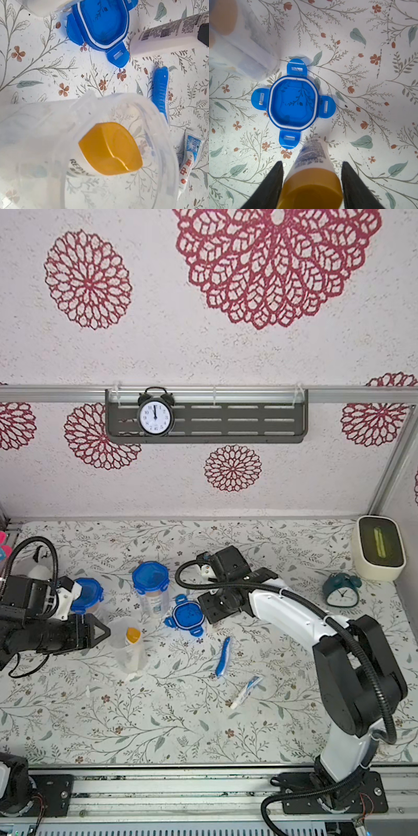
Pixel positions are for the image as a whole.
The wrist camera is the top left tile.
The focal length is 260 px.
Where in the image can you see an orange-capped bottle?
[109,147]

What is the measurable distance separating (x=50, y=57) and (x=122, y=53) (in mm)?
102

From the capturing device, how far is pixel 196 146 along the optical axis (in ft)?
1.35

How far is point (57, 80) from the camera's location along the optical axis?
25.7cm

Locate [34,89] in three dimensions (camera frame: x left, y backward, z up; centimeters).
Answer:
(6.9, -23.9, 1.4)

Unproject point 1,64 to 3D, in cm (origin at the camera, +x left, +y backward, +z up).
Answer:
(9.3, -21.7, 3.3)

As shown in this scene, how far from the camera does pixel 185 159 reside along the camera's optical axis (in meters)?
0.40

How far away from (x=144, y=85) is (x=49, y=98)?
148mm

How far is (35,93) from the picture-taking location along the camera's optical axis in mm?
240

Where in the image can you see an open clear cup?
[75, 195]

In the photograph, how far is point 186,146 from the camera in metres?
0.41

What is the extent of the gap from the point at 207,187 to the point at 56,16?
36.1 cm

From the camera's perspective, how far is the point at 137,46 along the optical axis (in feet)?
1.10

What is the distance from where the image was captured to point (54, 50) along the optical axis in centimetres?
25.5

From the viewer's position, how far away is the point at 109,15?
12.15 inches
